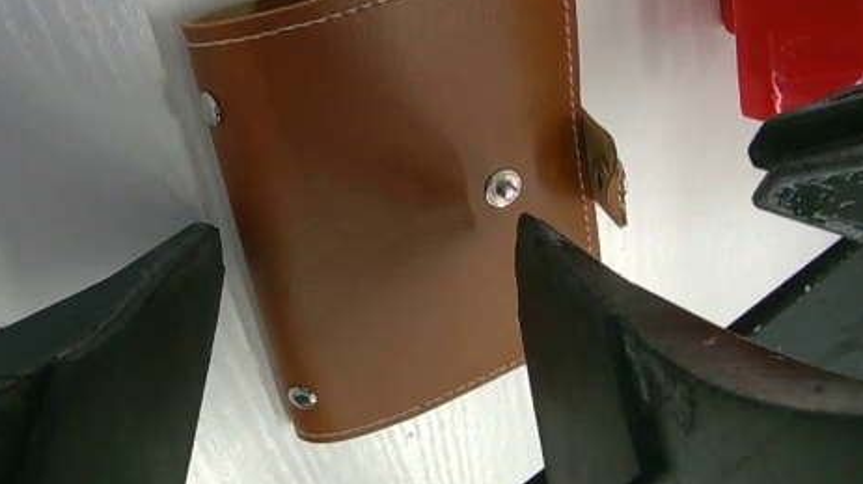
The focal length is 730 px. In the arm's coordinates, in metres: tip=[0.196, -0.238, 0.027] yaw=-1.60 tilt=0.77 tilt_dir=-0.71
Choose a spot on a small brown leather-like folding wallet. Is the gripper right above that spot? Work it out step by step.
Small brown leather-like folding wallet: at (396, 114)
Going straight down, the gripper lands at: (357, 234)
Error right in the picture ~ 0.007 m
Error up in the picture ~ 0.025 m
Picture right, in the arm's axes = (cos(yaw), sin(yaw)) = (cos(-1.60), sin(-1.60)) = (-0.029, -1.000)
Picture up, in the arm's axes = (-sin(yaw), cos(yaw)) = (1.000, -0.029)
Move = error right * picture right + error up * picture up = 0.007 * (-0.029, -1.000) + 0.025 * (1.000, -0.029) = (0.025, -0.008) m
Target = tip + move = (0.196, -0.238) + (0.025, -0.008) = (0.221, -0.246) m
Distance to move = sqrt(0.025**2 + (-0.008)**2) = 0.026 m
Lined up (within 0.02 m)? 0.026 >= 0.02, so no
